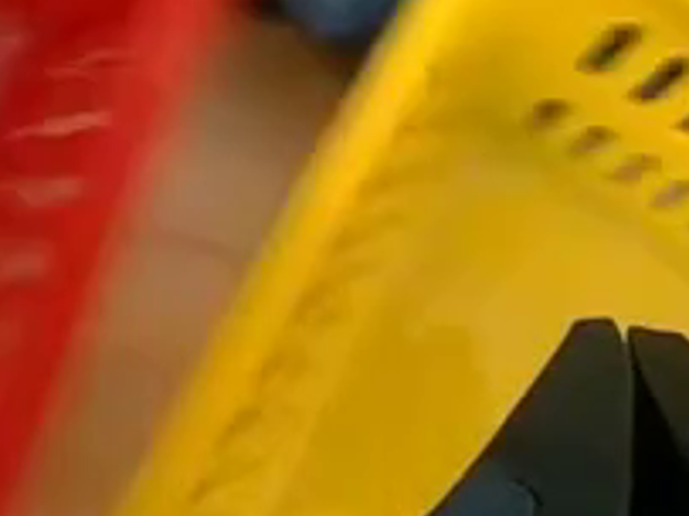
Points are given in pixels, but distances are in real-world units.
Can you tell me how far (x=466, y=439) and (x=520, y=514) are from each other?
4.75 inches

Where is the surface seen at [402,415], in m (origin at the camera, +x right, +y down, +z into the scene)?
(0.010, 0.026, 0.185)

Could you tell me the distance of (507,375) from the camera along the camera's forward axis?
189 millimetres

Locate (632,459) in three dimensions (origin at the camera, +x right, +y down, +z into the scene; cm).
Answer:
(2.1, 1.5, 7.8)

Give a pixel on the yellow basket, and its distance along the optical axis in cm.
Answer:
(463, 235), 18.8 cm

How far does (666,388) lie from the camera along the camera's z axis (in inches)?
3.42

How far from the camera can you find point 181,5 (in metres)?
0.12

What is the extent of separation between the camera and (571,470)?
0.240ft

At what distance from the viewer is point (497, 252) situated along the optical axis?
19.0 cm

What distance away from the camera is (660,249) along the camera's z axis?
199mm

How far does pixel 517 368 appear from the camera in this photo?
0.19m

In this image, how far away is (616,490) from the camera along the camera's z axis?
0.07 m
